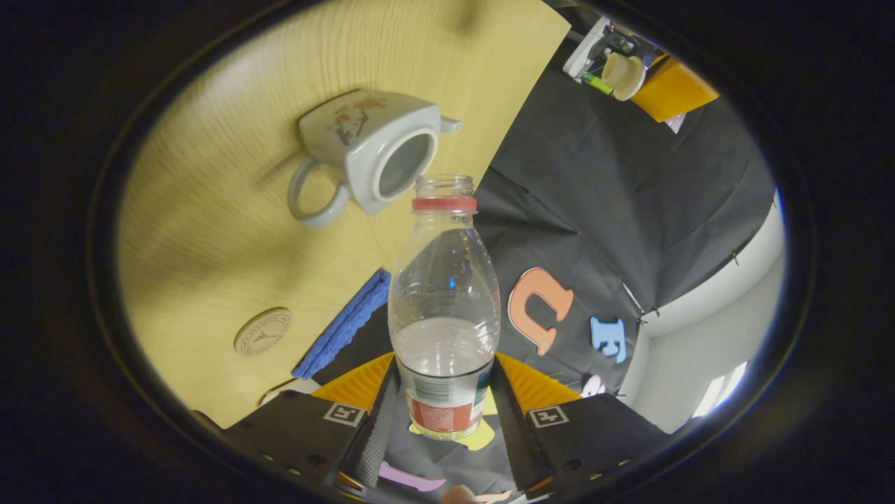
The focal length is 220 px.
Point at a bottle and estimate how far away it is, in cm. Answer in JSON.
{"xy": [442, 289], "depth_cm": 9.3}
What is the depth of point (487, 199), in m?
0.95
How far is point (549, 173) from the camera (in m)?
0.89
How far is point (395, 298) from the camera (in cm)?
10.1
